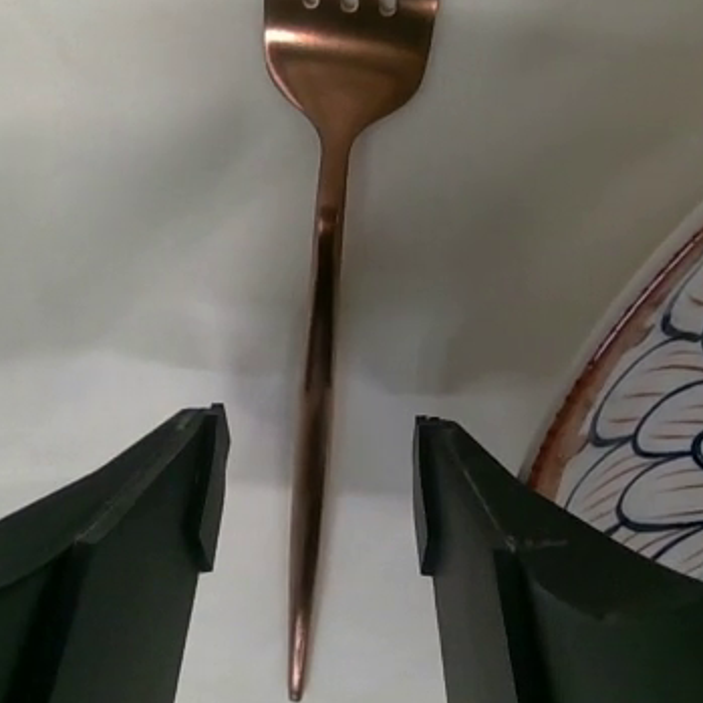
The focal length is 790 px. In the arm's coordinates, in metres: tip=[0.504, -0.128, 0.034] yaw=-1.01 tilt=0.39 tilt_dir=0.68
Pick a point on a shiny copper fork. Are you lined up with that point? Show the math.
Shiny copper fork: pixel (349, 63)
Spot straight below the gripper: (318, 406)
Offset right in the picture: about 0.006 m
Offset up in the picture: about 0.066 m
Picture right, in the arm's axes = (cos(yaw), sin(yaw)) = (cos(-1.01), sin(-1.01)) = (0.532, -0.847)
Picture up, in the arm's axes = (-sin(yaw), cos(yaw)) = (0.847, 0.532)
Move = offset right * picture right + offset up * picture up = 0.006 * (0.532, -0.847) + 0.066 * (0.847, 0.532) = (0.059, 0.030) m
Target = tip + move = (0.504, -0.128) + (0.059, 0.030) = (0.563, -0.098) m
Length of the move = sqrt(0.059^2 + 0.030^2) = 0.066 m
Lined up (within 0.02 m)? 0.066 >= 0.02, so no
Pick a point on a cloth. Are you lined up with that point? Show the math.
Cloth: pixel (21, 156)
Spot straight below the gripper: (318, 406)
Offset right in the picture: about -0.050 m
Offset up in the picture: about 0.049 m
Picture right, in the arm's axes = (cos(yaw), sin(yaw)) = (cos(-1.01), sin(-1.01)) = (0.532, -0.847)
Picture up, in the arm's axes = (-sin(yaw), cos(yaw)) = (0.847, 0.532)
Move = offset right * picture right + offset up * picture up = -0.050 * (0.532, -0.847) + 0.049 * (0.847, 0.532) = (0.015, 0.068) m
Target = tip + move = (0.504, -0.128) + (0.015, 0.068) = (0.519, -0.060) m
Length of the move = sqrt(0.015^2 + 0.068^2) = 0.070 m
Lined up (within 0.02 m)? 0.070 >= 0.02, so no
